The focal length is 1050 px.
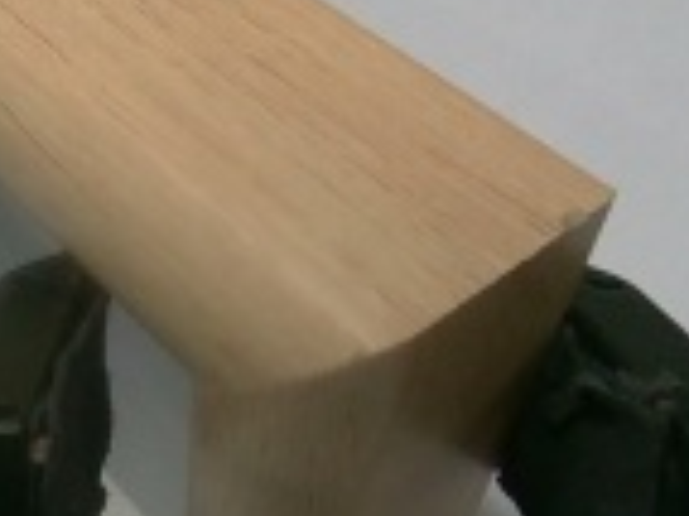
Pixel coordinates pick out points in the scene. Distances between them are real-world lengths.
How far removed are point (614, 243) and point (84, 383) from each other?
7.28 inches

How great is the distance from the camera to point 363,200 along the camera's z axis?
7.4 cm

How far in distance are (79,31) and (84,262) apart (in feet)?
0.065

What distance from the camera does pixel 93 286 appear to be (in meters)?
0.084

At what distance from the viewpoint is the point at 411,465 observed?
0.079m

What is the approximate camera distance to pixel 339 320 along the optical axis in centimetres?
6.6

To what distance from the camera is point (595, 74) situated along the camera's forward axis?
0.286 metres

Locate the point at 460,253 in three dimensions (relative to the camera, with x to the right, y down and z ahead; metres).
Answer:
(0.007, 0.000, 0.072)

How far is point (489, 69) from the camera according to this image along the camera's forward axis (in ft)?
0.932

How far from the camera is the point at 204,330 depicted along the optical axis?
0.228ft

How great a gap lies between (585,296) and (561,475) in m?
0.016

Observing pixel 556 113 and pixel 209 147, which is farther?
pixel 556 113

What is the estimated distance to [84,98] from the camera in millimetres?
78

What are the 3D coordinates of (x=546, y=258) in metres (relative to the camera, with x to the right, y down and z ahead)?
(0.014, 0.000, 0.076)

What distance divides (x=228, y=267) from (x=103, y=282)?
13 mm

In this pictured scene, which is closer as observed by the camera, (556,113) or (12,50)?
(12,50)

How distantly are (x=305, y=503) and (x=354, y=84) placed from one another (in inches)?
1.28

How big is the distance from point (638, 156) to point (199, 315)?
0.213 m

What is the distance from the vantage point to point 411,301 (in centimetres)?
6.8

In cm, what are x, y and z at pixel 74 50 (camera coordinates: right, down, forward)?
(-2.1, -1.6, 8.2)
